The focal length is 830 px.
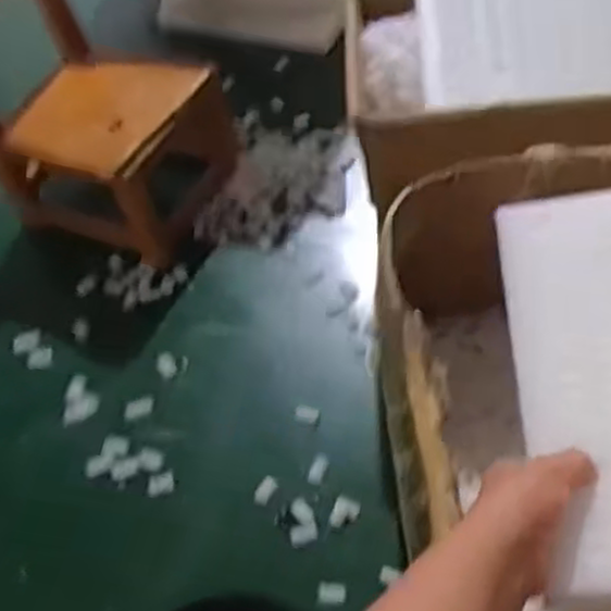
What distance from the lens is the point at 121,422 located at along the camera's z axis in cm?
105.8

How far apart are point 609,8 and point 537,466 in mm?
734

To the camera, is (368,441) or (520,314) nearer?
(520,314)

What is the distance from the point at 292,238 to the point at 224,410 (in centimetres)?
29.7

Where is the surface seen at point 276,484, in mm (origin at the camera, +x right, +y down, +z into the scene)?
(-30, 207, 982)

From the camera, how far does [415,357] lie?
0.60 meters

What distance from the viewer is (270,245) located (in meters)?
1.23

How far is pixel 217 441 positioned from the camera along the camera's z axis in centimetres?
104.1

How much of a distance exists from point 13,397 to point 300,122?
609mm

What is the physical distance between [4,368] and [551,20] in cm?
81.6

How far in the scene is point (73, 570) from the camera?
3.113ft

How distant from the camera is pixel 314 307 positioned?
1165 millimetres

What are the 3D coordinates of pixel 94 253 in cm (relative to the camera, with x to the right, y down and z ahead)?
(-29.0, -7.3, 122.9)

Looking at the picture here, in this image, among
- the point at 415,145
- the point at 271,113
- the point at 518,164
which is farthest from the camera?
the point at 271,113

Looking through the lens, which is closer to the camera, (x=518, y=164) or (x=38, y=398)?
(x=518, y=164)

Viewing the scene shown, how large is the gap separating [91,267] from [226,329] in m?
0.22

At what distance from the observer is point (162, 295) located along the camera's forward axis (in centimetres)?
118.0

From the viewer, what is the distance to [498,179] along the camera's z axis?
71.9 cm

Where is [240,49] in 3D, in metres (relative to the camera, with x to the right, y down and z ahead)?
(-0.103, -0.427, 1.408)

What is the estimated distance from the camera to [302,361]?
1.09 metres

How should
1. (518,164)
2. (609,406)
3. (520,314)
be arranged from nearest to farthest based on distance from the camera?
(609,406)
(520,314)
(518,164)

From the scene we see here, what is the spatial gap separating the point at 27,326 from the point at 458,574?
880 millimetres
